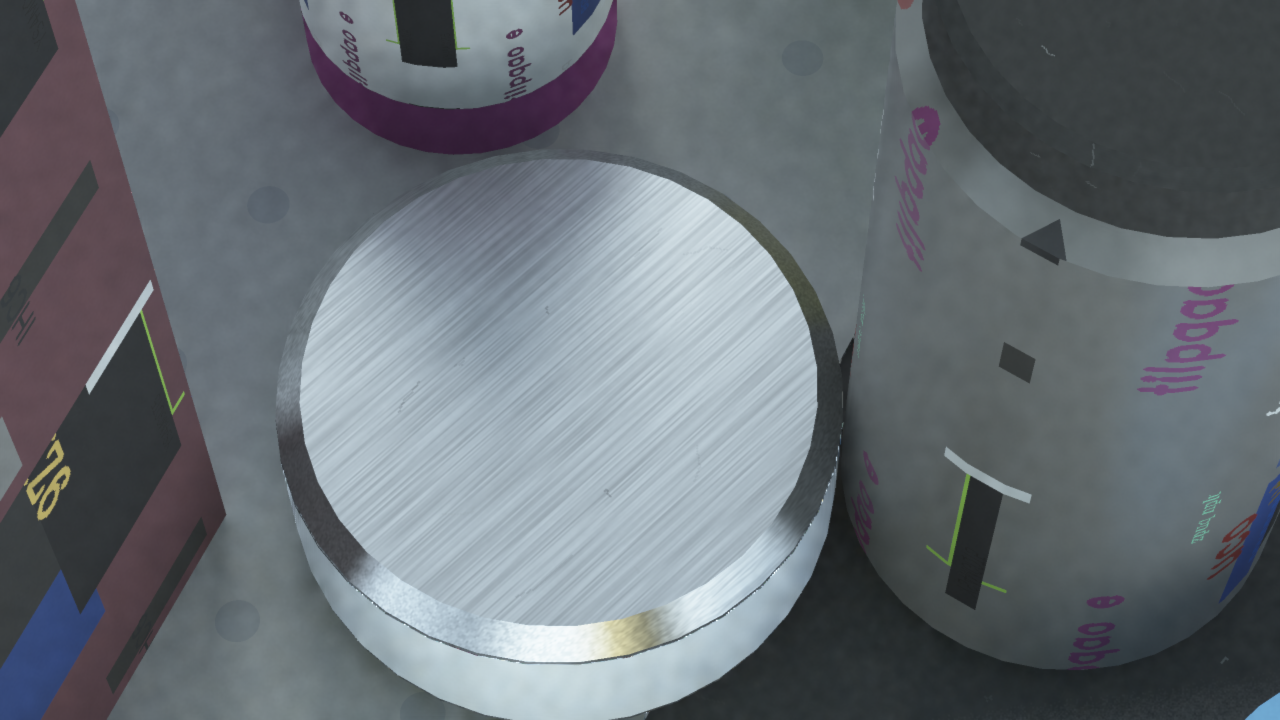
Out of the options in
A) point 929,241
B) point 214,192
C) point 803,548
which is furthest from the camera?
point 214,192

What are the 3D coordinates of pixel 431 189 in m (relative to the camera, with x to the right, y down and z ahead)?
(-0.032, -0.026, 0.503)

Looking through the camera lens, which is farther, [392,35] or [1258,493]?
[392,35]

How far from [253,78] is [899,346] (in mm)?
155

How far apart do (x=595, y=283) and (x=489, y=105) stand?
0.051m

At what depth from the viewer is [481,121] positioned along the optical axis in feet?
1.758

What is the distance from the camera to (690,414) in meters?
0.485

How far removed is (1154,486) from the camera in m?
0.438

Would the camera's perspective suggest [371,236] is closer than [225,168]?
Yes

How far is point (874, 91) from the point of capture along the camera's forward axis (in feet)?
1.805

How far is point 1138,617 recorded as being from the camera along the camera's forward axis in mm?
483

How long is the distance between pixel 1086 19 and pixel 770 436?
121 mm

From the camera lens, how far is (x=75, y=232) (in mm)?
409

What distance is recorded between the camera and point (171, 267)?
1.758ft

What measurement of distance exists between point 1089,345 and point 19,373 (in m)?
0.133

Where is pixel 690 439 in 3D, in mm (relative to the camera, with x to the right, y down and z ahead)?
(7, 12, 484)

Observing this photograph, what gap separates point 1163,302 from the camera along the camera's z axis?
389 mm
